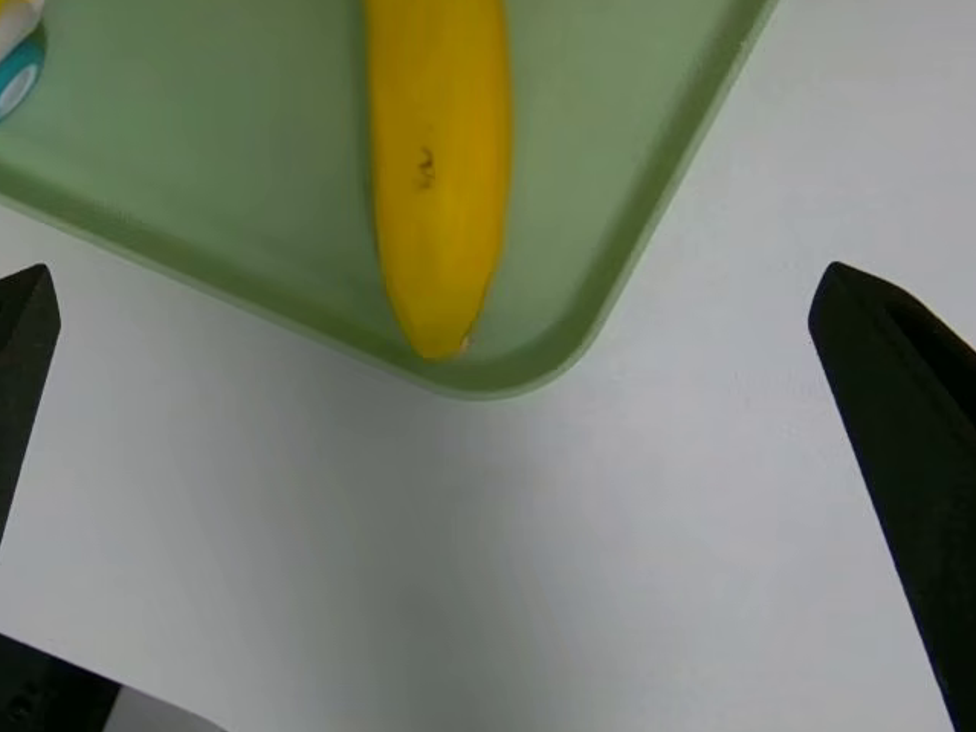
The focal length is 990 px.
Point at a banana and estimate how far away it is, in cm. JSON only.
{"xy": [422, 25], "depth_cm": 21.9}
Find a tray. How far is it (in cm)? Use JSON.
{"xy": [177, 147], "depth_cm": 26.7}
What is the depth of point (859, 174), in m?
0.26
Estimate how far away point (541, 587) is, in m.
0.30
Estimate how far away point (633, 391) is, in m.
0.28
